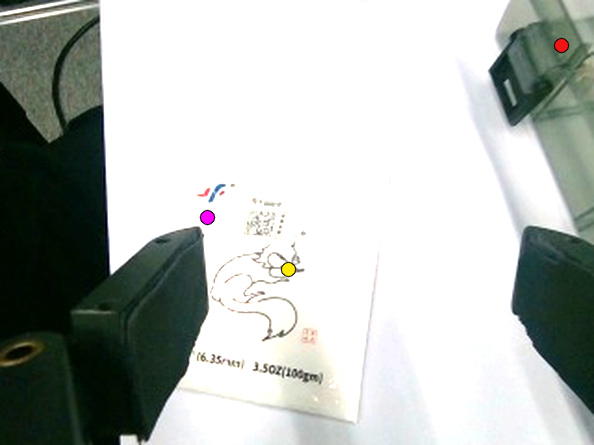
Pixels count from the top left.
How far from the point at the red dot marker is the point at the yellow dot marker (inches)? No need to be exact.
5

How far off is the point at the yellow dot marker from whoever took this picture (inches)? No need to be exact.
6

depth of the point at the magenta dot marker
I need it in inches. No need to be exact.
6

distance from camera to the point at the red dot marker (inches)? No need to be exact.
5

